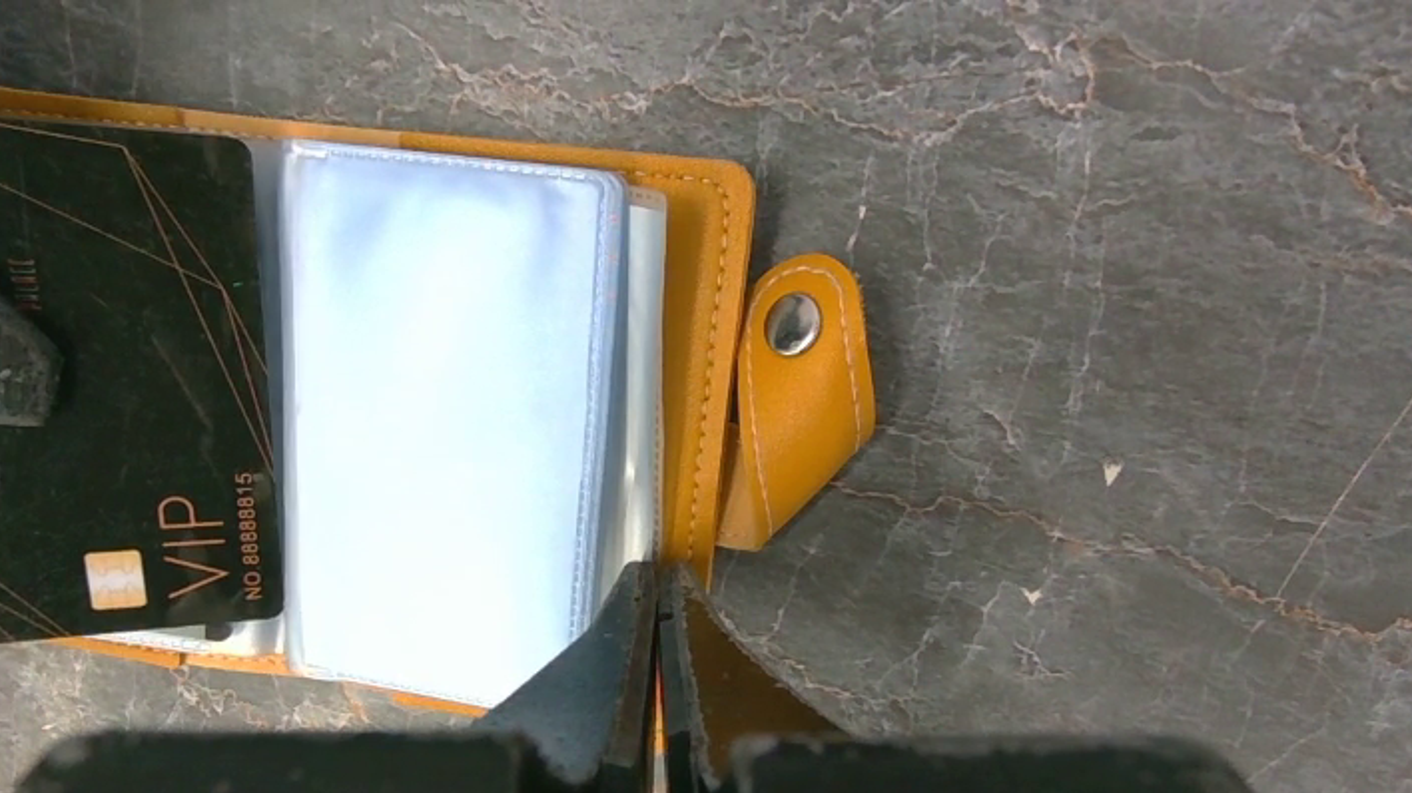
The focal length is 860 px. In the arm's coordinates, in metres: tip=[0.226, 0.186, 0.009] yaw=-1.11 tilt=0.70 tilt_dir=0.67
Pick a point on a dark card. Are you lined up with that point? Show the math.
Dark card: at (92, 517)
Going straight down, the gripper lands at: (664, 567)
Gap right in the image ≈ -0.093 m
Gap up in the image ≈ 0.013 m
Image right, in the arm's axes = (cos(yaw), sin(yaw)) = (cos(-1.11), sin(-1.11)) = (0.445, -0.896)
Image up, in the arm's axes = (-sin(yaw), cos(yaw)) = (0.896, 0.445)
Move = gap right * image right + gap up * image up = -0.093 * (0.445, -0.896) + 0.013 * (0.896, 0.445) = (-0.030, 0.089) m
Goal = tip + move = (0.226, 0.186) + (-0.030, 0.089) = (0.196, 0.275) m
Distance to move = sqrt((-0.030)^2 + 0.089^2) = 0.094 m
Lined up (within 0.02 m)? 0.094 >= 0.02, so no
